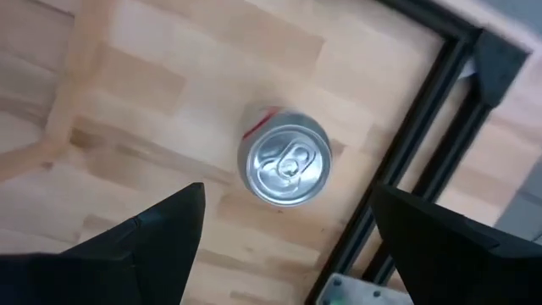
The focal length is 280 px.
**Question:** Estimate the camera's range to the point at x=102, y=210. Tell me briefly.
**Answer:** Somewhere near 29.8 cm.

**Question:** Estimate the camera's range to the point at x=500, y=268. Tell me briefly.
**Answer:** Somewhere near 5.5 cm.

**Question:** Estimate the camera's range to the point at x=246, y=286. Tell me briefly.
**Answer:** Somewhere near 34.1 cm.

